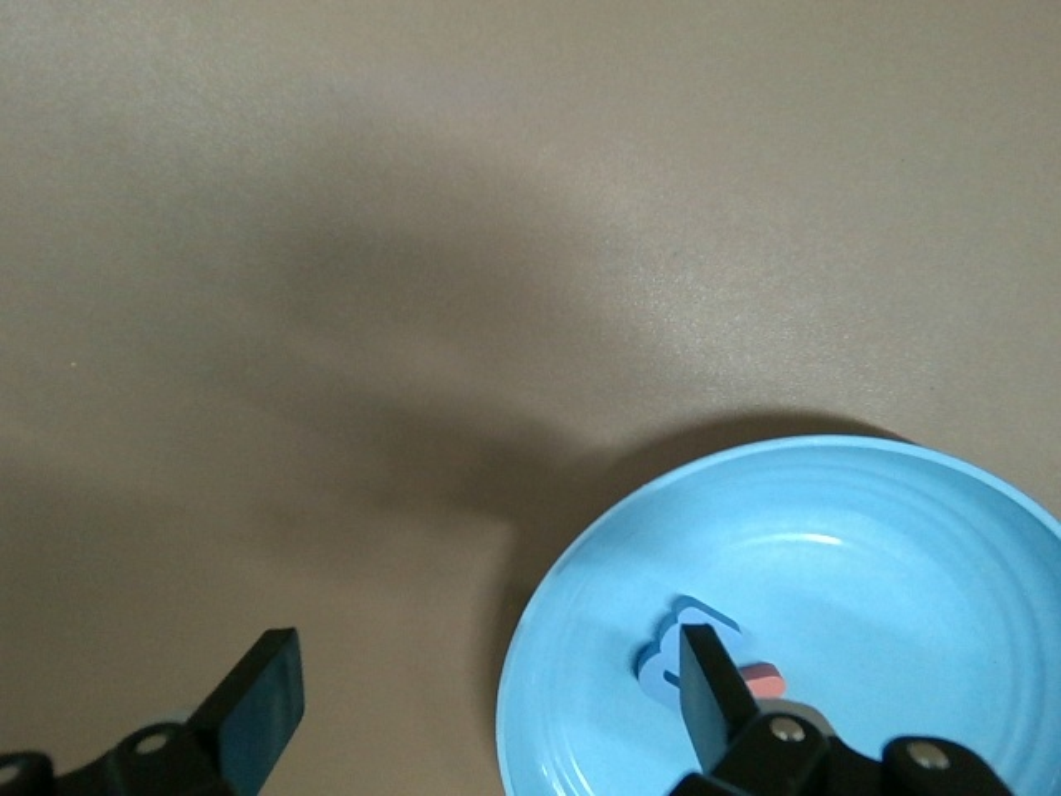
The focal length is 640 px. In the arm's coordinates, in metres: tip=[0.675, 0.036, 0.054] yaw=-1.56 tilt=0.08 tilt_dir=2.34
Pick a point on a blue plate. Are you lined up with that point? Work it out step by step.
Blue plate: at (889, 572)
Going straight down, the gripper lands at: (511, 546)
Offset right in the image ≈ 0.127 m
Offset up in the image ≈ -0.006 m
Image right, in the arm's axes = (cos(yaw), sin(yaw)) = (cos(-1.56), sin(-1.56)) = (0.011, -1.000)
Image up, in the arm's axes = (-sin(yaw), cos(yaw)) = (1.000, 0.011)
Move = offset right * image right + offset up * image up = 0.127 * (0.011, -1.000) + (-0.006) * (1.000, 0.011) = (-0.005, -0.127) m
Goal = tip + move = (0.675, 0.036) + (-0.005, -0.127) = (0.670, -0.091) m
Distance to move = sqrt((-0.005)^2 + (-0.127)^2) = 0.127 m
Lined up (within 0.02 m)? 0.127 >= 0.02, so no
